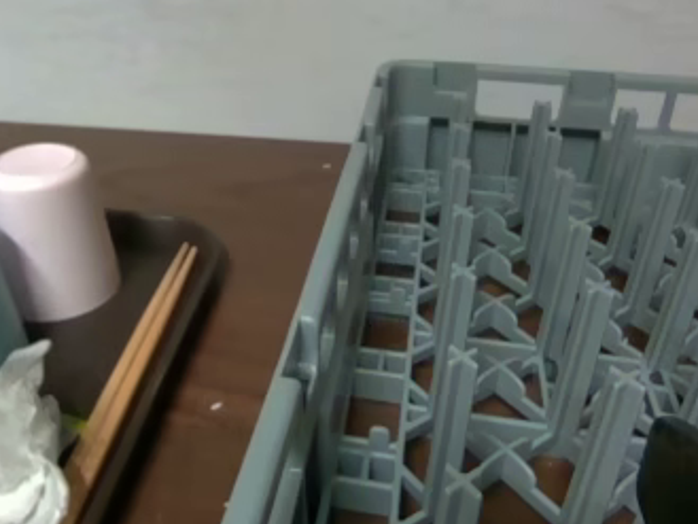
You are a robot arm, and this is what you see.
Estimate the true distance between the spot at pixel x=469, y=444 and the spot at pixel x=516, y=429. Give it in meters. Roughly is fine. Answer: 0.02
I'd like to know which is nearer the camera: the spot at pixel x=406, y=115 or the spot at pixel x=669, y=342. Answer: spot at pixel x=669, y=342
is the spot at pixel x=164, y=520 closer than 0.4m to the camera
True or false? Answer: True.
